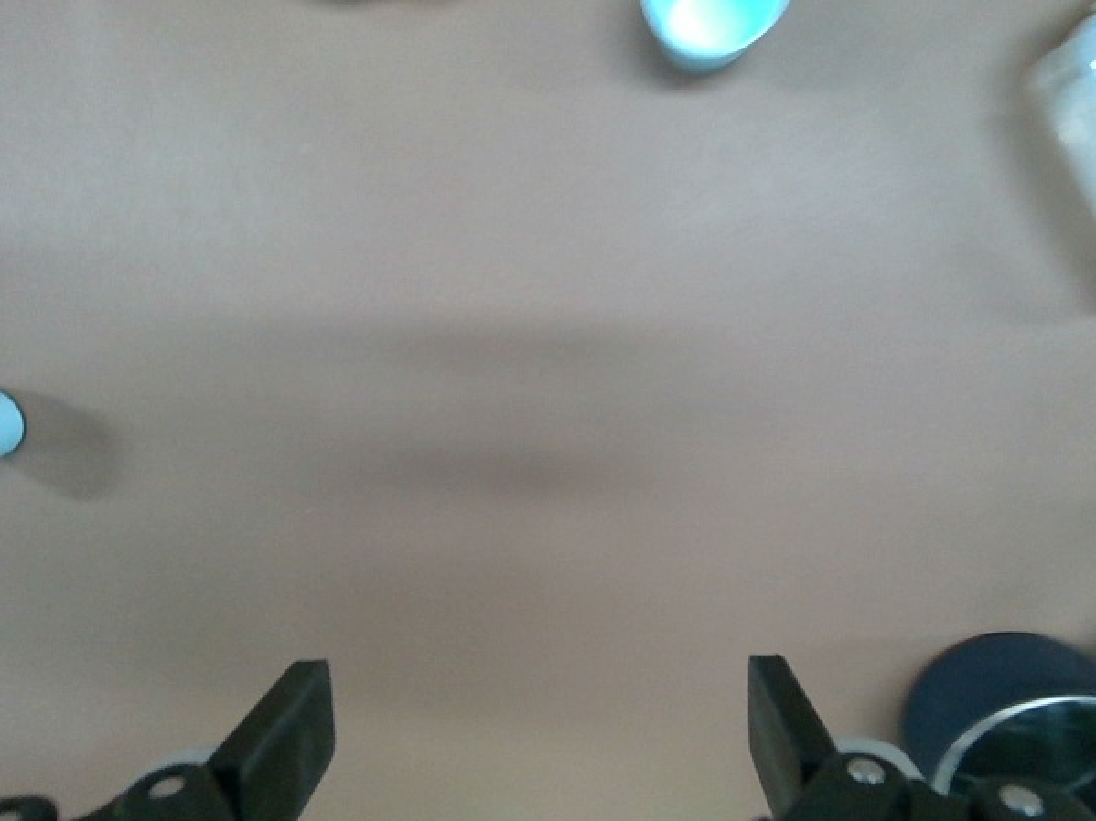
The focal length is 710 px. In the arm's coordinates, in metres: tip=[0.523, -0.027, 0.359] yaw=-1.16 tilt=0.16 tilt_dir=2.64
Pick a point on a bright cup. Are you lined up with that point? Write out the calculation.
Bright cup: pixel (705, 13)
Going straight down, the gripper lands at: (633, 385)
Offset right in the image: about 0.045 m
Offset up in the image: about 0.243 m
Image right, in the arm's axes = (cos(yaw), sin(yaw)) = (cos(-1.16), sin(-1.16)) = (0.399, -0.917)
Image up, in the arm's axes = (-sin(yaw), cos(yaw)) = (0.917, 0.399)
Move = offset right * image right + offset up * image up = 0.045 * (0.399, -0.917) + 0.243 * (0.917, 0.399) = (0.241, 0.056) m
New position = tip + move = (0.523, -0.027) + (0.241, 0.056) = (0.764, 0.029) m
Distance to move = sqrt(0.241^2 + 0.056^2) = 0.247 m
Lined up (within 0.02 m)? 0.247 >= 0.02, so no
